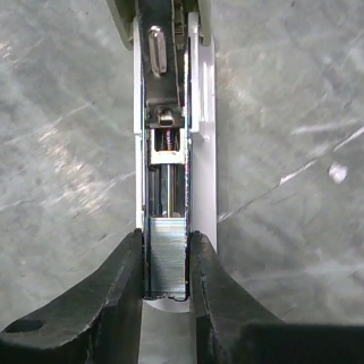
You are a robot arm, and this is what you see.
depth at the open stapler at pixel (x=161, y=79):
135 mm
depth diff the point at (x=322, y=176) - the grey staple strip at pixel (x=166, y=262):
26 mm
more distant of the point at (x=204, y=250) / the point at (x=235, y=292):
the point at (x=204, y=250)
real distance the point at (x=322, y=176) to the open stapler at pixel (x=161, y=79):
74 mm
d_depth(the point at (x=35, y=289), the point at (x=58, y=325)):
105 mm
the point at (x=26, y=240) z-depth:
181 mm
